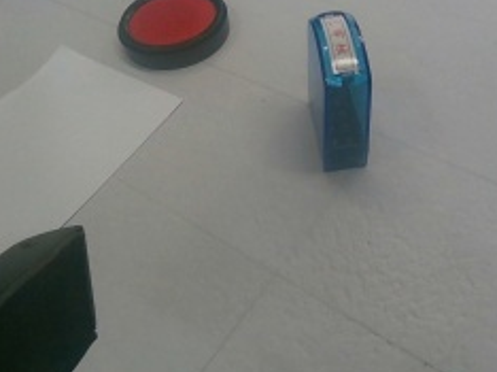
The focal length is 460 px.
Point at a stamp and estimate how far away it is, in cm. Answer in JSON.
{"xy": [338, 88], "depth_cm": 18.2}
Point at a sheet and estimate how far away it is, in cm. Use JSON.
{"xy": [9, 166], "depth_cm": 24.8}
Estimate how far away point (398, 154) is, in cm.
22.6
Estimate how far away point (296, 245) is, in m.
0.205
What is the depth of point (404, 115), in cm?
23.9
